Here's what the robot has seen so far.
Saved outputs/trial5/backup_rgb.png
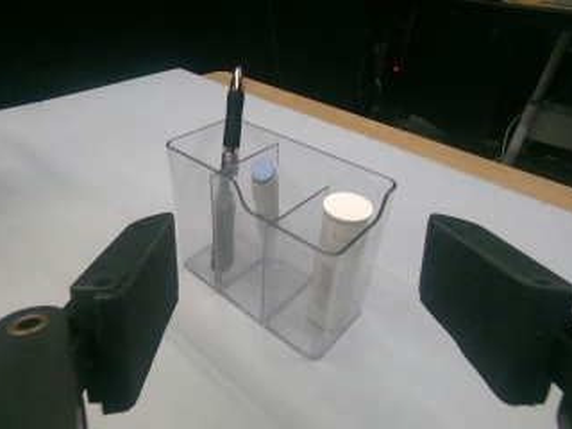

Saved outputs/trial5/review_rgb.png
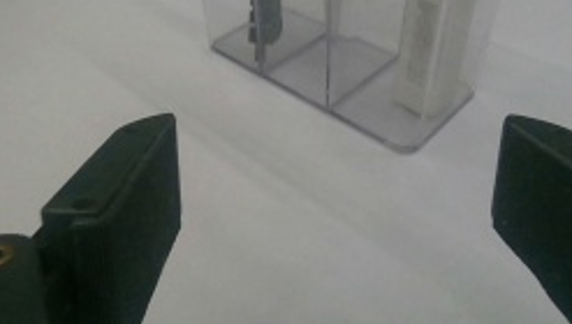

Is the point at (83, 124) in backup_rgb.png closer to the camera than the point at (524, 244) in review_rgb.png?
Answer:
No.
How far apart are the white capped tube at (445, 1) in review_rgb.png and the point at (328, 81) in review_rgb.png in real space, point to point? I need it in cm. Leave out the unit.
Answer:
6.6
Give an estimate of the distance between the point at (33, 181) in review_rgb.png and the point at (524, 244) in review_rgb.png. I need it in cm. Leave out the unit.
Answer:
17.8
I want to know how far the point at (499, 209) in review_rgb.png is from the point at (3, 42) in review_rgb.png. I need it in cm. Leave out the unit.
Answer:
27.4
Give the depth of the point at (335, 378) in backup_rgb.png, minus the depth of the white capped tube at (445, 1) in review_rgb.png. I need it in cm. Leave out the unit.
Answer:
7.4
